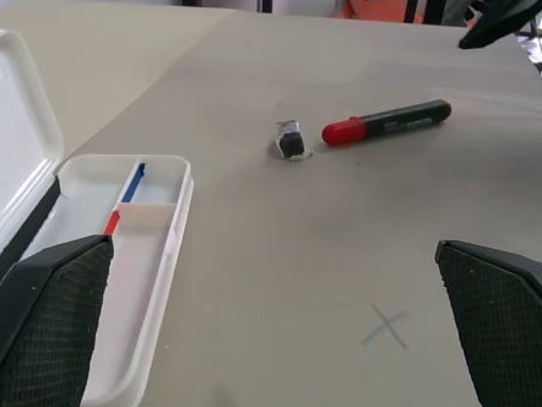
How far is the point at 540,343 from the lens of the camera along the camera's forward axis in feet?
0.23

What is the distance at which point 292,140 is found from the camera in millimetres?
349

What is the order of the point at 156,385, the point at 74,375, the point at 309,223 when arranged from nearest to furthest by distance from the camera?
the point at 74,375 < the point at 156,385 < the point at 309,223

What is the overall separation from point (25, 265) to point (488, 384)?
81 millimetres

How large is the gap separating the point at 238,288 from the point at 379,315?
0.07 meters

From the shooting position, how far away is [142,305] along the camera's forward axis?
0.699 feet

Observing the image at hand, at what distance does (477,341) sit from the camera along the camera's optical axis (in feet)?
0.29

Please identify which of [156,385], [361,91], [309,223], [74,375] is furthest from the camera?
[361,91]

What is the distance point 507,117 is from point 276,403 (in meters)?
0.36

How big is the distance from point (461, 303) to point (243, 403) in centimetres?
10.8

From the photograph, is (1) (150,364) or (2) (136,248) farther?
(2) (136,248)

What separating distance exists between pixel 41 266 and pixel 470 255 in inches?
3.01

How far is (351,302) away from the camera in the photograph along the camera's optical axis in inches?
8.92

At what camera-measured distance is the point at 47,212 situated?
0.873 feet

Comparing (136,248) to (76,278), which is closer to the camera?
(76,278)

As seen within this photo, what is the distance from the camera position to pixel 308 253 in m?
0.26

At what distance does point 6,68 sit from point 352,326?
230mm

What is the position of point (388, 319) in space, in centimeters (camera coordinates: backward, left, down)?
(-21.8, -5.2, 5.2)

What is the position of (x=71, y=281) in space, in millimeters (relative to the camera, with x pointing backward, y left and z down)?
(-78, 33, 13)

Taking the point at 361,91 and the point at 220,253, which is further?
the point at 361,91

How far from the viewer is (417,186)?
1.061 feet

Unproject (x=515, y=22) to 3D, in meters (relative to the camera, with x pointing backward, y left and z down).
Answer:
(-0.298, -0.145, -0.107)

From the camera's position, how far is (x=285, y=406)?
177 mm
